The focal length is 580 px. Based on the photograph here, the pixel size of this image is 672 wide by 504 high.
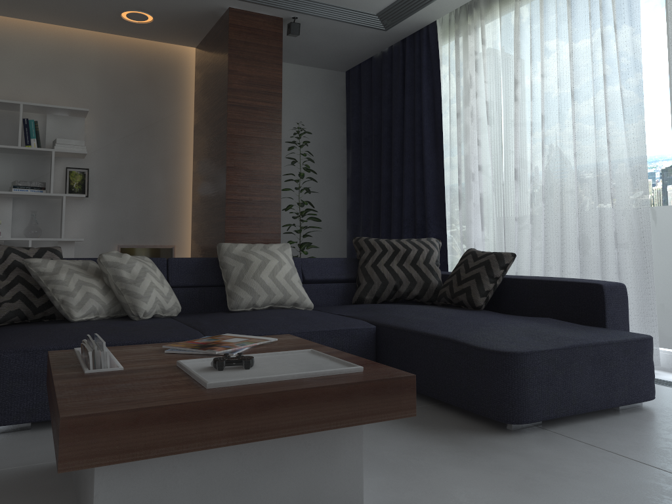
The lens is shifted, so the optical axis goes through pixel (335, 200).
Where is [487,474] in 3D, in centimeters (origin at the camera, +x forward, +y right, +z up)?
(169, 44, -80)

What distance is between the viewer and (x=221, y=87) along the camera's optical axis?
183 inches

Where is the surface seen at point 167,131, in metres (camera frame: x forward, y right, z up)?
(5.40, -1.57, 0.64)

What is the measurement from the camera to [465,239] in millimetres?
4504

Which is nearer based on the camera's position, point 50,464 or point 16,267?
point 50,464

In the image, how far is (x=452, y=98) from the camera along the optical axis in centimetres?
474

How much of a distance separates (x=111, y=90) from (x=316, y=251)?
8.06ft

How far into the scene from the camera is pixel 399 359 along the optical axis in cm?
264

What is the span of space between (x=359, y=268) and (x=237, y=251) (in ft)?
2.74

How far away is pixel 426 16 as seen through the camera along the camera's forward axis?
4714mm

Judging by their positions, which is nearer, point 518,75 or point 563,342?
point 563,342

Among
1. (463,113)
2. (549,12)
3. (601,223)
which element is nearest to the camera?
(601,223)

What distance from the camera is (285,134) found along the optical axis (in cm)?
582

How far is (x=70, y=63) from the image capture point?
199 inches

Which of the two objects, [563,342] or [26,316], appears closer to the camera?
[563,342]

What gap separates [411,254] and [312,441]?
2.36 metres

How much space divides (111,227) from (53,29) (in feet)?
5.85

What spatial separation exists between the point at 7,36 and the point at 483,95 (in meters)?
3.93

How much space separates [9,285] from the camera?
2.64 m

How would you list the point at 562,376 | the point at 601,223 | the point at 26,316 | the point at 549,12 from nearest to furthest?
the point at 562,376, the point at 26,316, the point at 601,223, the point at 549,12

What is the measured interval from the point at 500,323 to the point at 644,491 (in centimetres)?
107

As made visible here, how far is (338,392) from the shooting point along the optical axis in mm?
1337

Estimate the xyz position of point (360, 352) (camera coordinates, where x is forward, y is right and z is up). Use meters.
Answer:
(2.71, 0.12, -0.71)
